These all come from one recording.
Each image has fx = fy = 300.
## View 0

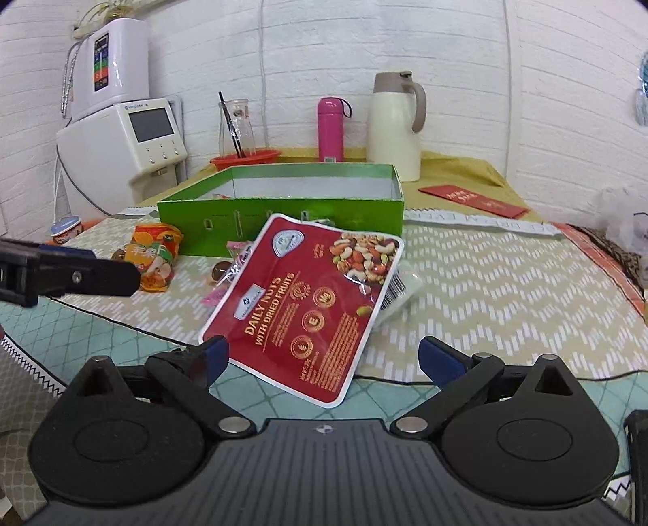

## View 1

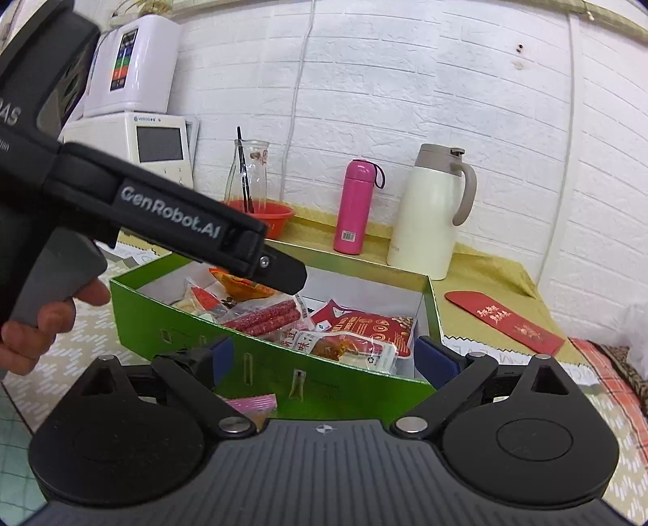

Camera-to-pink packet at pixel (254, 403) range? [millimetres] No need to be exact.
180 mm

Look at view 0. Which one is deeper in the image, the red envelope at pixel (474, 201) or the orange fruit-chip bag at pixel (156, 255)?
the red envelope

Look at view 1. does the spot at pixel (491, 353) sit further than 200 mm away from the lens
yes

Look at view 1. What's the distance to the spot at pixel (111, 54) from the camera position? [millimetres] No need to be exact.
528 mm

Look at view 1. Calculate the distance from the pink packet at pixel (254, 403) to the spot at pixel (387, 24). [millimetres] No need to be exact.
774 mm

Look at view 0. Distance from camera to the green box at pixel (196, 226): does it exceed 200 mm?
yes

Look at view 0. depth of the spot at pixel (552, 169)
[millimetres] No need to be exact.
632 mm

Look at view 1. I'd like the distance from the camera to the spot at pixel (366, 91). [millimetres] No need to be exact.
606 mm

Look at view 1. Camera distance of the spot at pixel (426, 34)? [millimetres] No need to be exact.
521 mm

